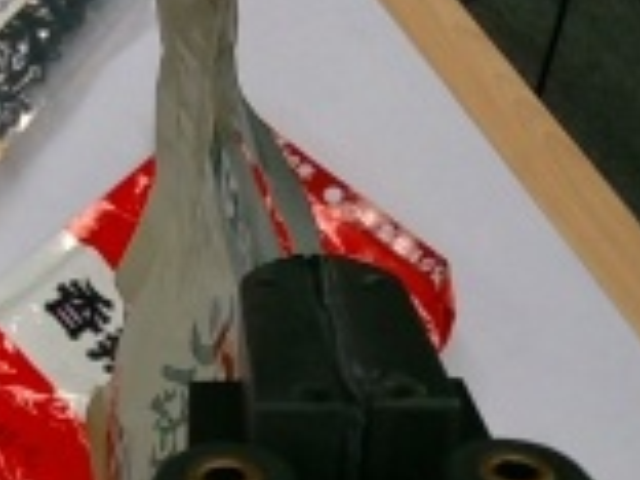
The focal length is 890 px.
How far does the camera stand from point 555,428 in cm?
41.9

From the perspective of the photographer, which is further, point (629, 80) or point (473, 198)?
point (629, 80)

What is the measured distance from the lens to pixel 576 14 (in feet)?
5.742

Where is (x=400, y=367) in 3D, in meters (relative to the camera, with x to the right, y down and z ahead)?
(0.007, 0.012, 0.086)

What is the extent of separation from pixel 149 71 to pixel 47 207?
98 mm

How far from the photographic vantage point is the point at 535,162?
53.4 cm

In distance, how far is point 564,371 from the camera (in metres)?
0.437

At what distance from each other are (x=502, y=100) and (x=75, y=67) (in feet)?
0.858

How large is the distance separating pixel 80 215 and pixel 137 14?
123 millimetres

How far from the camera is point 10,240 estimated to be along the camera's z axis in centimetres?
37.4

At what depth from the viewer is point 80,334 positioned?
0.352m

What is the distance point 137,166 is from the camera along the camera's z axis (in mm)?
416

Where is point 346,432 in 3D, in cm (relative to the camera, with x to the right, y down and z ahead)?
(0.2, 1.7, 7.9)

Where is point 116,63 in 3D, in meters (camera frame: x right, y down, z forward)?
(-0.103, -0.089, 0.444)

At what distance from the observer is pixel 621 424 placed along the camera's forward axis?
43.2 centimetres

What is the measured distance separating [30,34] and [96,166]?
0.226ft

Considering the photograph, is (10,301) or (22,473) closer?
(22,473)

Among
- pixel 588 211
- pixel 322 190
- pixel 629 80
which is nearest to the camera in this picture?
pixel 322 190

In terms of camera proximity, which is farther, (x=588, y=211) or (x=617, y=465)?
(x=588, y=211)

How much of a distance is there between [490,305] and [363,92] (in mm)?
135

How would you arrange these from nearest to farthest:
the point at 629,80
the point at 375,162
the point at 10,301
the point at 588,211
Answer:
the point at 10,301, the point at 375,162, the point at 588,211, the point at 629,80

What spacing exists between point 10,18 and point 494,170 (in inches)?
10.25

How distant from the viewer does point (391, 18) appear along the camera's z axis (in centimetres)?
55.3
